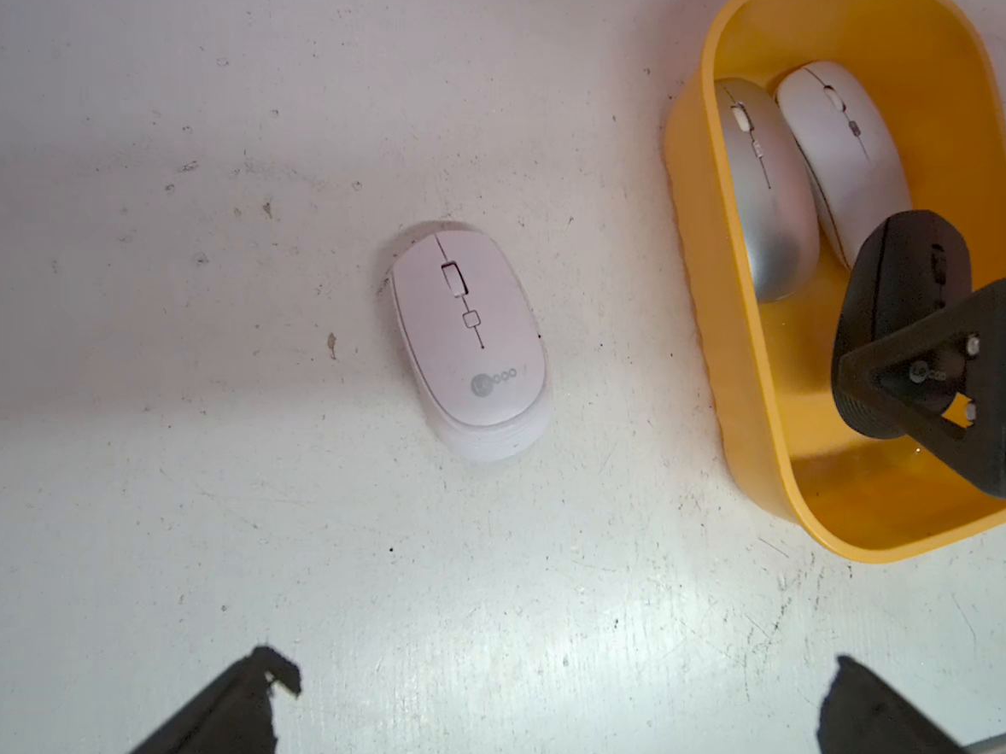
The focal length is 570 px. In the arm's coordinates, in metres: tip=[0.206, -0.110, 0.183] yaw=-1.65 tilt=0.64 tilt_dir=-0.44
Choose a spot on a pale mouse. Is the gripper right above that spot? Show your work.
Pale mouse: pixel (473, 338)
Going straight down, the gripper lands at: (446, 539)
Offset right in the picture ≈ 0.007 m
Offset up in the picture ≈ 0.083 m
Picture right, in the arm's axes = (cos(yaw), sin(yaw)) = (cos(-1.65), sin(-1.65)) = (-0.079, -0.997)
Picture up, in the arm's axes = (-sin(yaw), cos(yaw)) = (0.997, -0.079)
Move = offset right × picture right + offset up × picture up = 0.007 × (-0.079, -0.997) + 0.083 × (0.997, -0.079) = (0.082, -0.014) m
Goal = tip + move = (0.206, -0.110) + (0.082, -0.014) = (0.288, -0.124) m
Distance to move = √(0.082² + (-0.014)²) = 0.083 m
Lined up (within 0.02 m)? 0.083 ≥ 0.02, so no
